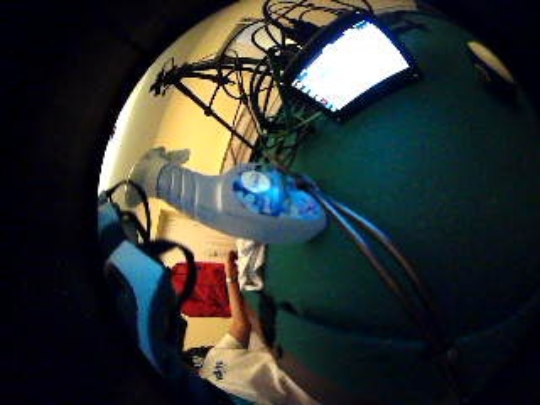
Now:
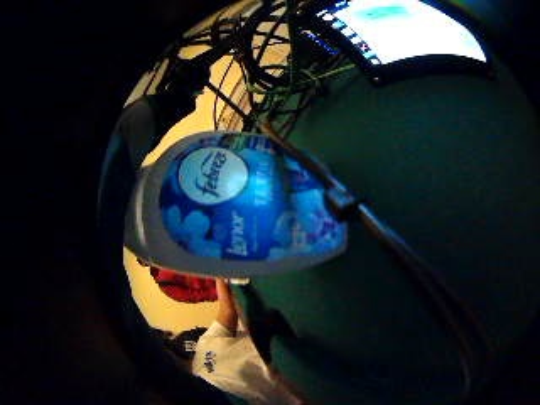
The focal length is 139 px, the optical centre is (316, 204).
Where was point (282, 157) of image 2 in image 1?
[285, 176]
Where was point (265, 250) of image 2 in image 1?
[278, 213]
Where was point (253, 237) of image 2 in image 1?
[273, 206]
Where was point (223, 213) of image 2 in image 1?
[260, 196]
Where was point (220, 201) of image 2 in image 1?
[259, 192]
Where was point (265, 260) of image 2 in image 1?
[278, 218]
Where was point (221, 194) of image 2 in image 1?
[259, 189]
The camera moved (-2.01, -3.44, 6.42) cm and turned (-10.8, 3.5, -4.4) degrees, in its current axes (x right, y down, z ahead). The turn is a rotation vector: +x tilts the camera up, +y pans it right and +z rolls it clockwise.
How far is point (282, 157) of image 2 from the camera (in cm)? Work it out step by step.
Same point in image 1: (285, 176)
Lens distortion: small
Corrected for the turn = (285, 176) rotated by (10.8, -3.5, 4.4) degrees = (277, 144)
Parallax in y = 144 − 157 = -13 px
Pixels from centre = 144 − 204 = -60 px
Depth = (focal length × move down − pixels from centre × move ahead) / parallax = (139 × (-3.44) − (-60) × 6.42) / (-13) = (-478.16 − (-385.2)) / (-13) = -92.96 / (-13) = 7.2 cm
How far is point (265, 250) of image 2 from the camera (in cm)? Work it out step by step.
Same point in image 1: (278, 213)
Lens distortion: small
Corrected for the turn = (278, 213) rotated by (10.8, -3.5, 4.4) degrees = (269, 183)
Parallax in y = 183 − 250 = -67 px
Pixels from centre = 183 − 204 = -21 px
Depth = (focal length × move down − pixels from centre × move ahead) / parallax = (139 × (-3.44) − (-21) × 6.42) / (-67) = (-478.16 − (-134.82)) / (-67) = -343.34 / (-67) = 5.1 cm
